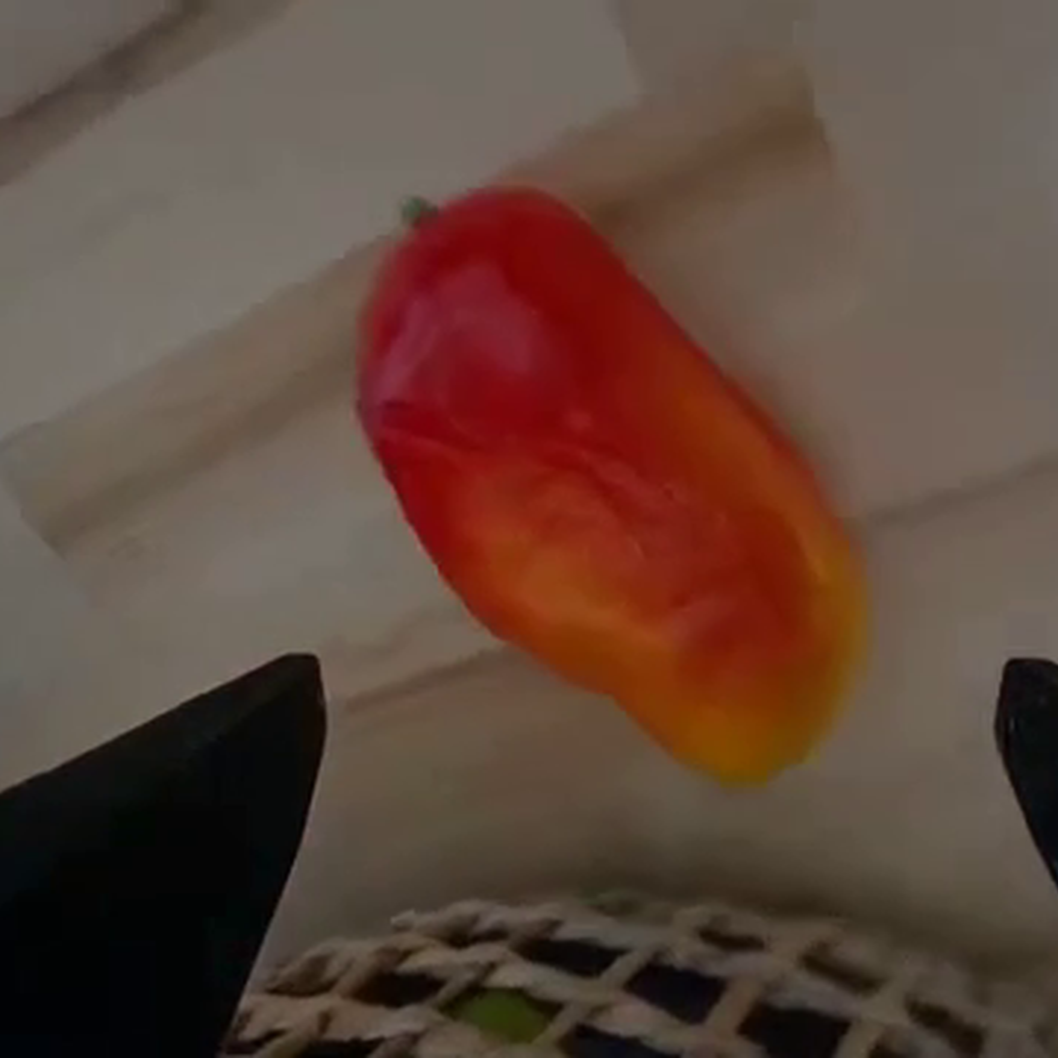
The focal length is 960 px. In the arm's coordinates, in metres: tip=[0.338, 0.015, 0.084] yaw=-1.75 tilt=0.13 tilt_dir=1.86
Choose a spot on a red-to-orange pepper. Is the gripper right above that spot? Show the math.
Red-to-orange pepper: pixel (615, 504)
Going straight down, the gripper lands at: (683, 541)
Offset right in the image ≈ -0.010 m
Offset up in the image ≈ 0.006 m
Image right, in the arm's axes = (cos(yaw), sin(yaw)) = (cos(-1.75), sin(-1.75)) = (-0.178, -0.984)
Image up, in the arm's axes = (-sin(yaw), cos(yaw)) = (0.984, -0.178)
Move = offset right · image right + offset up · image up = -0.010 · (-0.178, -0.984) + 0.006 · (0.984, -0.178) = (0.008, 0.009) m
Goal = tip + move = (0.338, 0.015) + (0.008, 0.009) = (0.346, 0.024) m
Length of the move = √(0.008² + 0.009²) = 0.012 m
Lined up (within 0.02 m)? 0.012 < 0.02, so yes
